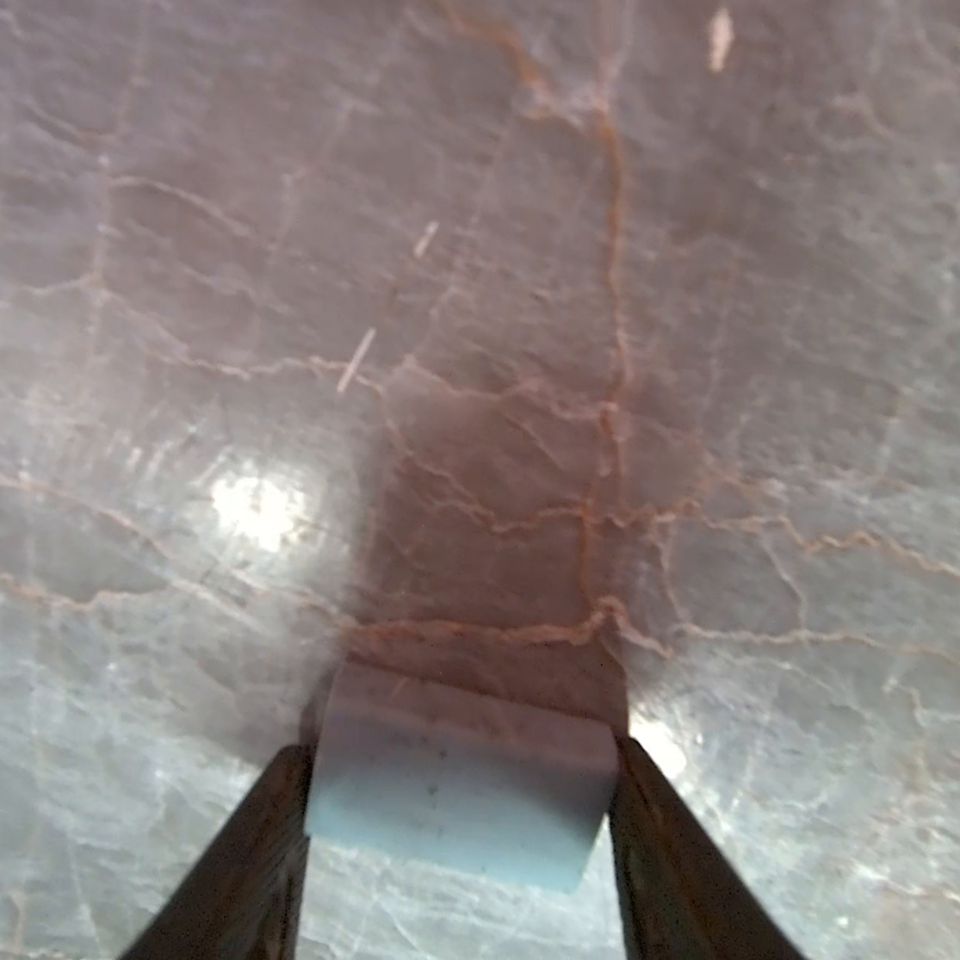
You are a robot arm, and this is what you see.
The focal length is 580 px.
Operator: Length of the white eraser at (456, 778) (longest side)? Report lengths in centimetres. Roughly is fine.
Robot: 4 cm
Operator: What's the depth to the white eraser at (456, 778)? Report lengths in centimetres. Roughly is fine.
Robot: 9 cm
